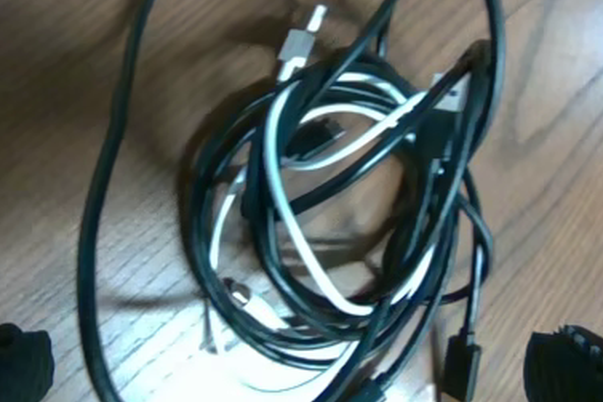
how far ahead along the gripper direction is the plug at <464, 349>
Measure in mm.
approximately 106 mm
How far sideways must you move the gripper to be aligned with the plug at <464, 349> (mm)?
right by 80 mm
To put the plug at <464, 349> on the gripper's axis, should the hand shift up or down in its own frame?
down
